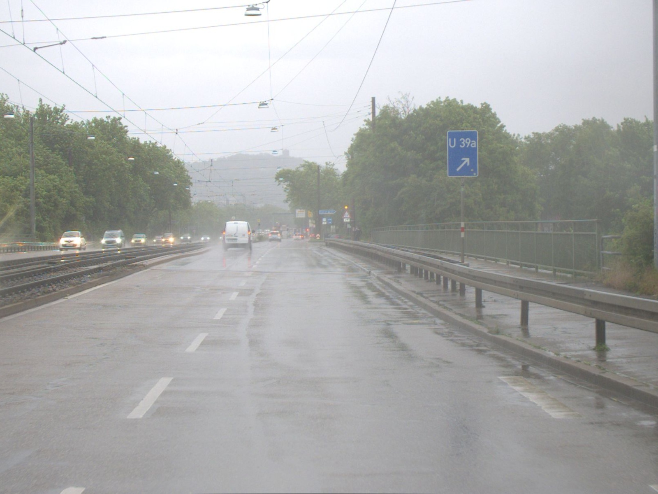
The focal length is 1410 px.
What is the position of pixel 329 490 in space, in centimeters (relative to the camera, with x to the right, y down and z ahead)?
(0, 139, 812)

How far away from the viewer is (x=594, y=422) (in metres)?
11.0

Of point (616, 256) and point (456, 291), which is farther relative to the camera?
point (616, 256)

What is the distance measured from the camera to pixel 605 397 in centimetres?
1275

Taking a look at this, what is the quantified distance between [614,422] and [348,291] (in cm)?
1672

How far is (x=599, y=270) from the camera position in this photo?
29.7m

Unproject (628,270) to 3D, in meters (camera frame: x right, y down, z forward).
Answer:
(6.05, 0.47, 28.56)

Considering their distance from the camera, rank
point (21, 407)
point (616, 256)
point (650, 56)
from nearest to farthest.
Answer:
point (21, 407) → point (650, 56) → point (616, 256)

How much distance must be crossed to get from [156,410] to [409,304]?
54.2 ft

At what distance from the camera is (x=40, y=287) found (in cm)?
3034

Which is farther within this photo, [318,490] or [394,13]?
[394,13]

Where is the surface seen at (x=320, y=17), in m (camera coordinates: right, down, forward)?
(-0.16, -4.44, 27.54)

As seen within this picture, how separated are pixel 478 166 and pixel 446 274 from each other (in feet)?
19.7

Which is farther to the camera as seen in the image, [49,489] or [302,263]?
[302,263]

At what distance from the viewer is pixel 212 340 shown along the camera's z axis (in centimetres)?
1835

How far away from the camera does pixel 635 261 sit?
30777 mm

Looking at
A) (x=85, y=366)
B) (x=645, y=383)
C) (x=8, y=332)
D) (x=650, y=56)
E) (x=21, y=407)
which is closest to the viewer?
(x=21, y=407)

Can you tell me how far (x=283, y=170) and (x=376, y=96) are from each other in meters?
2.32

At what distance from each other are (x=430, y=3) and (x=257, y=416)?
17.7 meters

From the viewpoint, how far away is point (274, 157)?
2774 centimetres

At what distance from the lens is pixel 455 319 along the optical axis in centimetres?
2773

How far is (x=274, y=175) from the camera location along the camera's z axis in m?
27.7

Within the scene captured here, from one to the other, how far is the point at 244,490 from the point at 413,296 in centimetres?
1980
